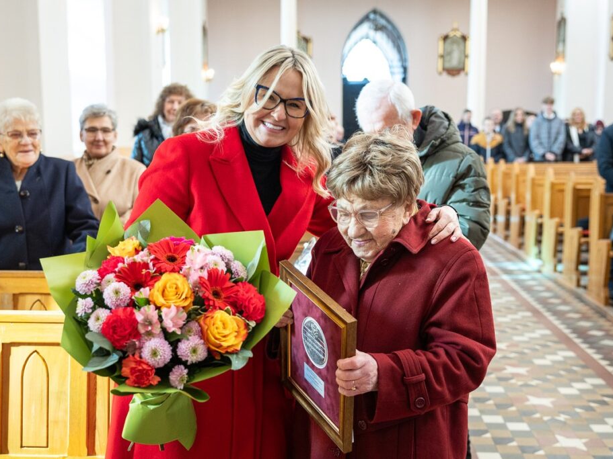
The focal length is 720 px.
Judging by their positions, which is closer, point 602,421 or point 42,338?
point 42,338

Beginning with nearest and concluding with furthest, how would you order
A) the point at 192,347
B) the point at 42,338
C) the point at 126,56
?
the point at 192,347, the point at 42,338, the point at 126,56

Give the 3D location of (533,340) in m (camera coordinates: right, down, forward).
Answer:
(1.83, 0.89, 5.84)

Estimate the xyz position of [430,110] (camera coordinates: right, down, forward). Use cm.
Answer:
(55, -52, 318)

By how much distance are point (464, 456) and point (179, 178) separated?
1074 millimetres

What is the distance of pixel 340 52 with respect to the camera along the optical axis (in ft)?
71.6

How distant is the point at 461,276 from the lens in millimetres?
1705

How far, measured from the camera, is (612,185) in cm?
732

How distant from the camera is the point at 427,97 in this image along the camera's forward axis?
71.1ft

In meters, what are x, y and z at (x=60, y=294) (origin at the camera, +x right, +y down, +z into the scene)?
(-0.53, 0.14, 1.55)

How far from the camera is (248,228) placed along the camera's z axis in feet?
6.75

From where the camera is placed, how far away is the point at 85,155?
4.33 meters

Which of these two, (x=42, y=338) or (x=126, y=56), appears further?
(x=126, y=56)

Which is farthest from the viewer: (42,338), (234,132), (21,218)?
(21,218)

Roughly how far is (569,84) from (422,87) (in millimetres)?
4767

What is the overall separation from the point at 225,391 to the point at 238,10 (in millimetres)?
20929

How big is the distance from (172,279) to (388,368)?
0.53m

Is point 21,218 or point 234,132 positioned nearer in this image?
point 234,132

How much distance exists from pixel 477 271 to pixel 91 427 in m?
1.59

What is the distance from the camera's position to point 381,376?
1.62 m

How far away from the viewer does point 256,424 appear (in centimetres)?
202

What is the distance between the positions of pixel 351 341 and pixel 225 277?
0.98 ft

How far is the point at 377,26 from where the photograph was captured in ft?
72.2
